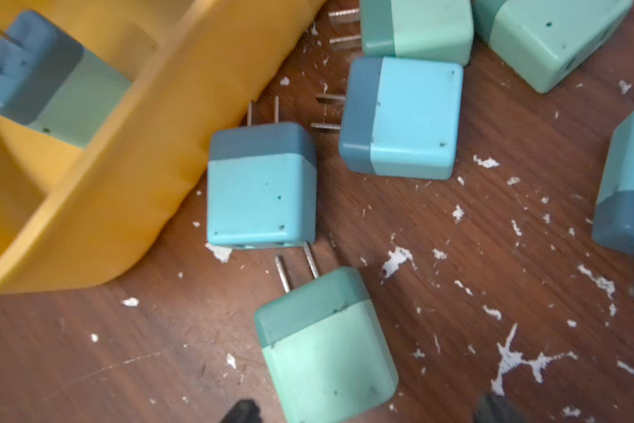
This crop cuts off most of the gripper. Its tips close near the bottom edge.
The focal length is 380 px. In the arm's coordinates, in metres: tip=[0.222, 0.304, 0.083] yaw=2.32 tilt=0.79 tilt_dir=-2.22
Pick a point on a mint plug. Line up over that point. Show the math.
Mint plug: pixel (327, 352)
Going straight down, the gripper lands at: (376, 398)
Offset right in the image ≈ -0.017 m
Offset up in the image ≈ 0.014 m
Image right, in the arm's axes = (cos(yaw), sin(yaw)) = (cos(2.32), sin(2.32)) = (-0.681, 0.732)
Image up, in the arm's axes = (-sin(yaw), cos(yaw)) = (-0.732, -0.681)
Move = offset right × image right + offset up × image up = -0.017 × (-0.681, 0.732) + 0.014 × (-0.732, -0.681) = (0.001, -0.022) m
Goal = tip + move = (0.222, 0.304) + (0.001, -0.022) = (0.223, 0.282) m
Length of the move = √(0.001² + (-0.022)²) = 0.022 m
Lined up to begin with (within 0.02 m)? 0.022 ≥ 0.02, so no
